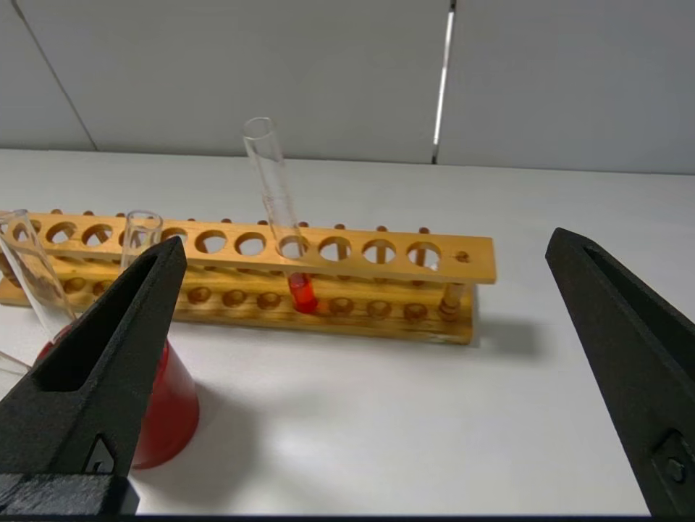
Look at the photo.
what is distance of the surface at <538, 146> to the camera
47.5 centimetres
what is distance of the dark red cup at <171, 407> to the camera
28.7 centimetres
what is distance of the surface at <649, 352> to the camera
8.6 centimetres
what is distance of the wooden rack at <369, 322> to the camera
36.8 centimetres
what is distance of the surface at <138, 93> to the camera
48.6 centimetres
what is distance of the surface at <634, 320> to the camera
9.2 centimetres
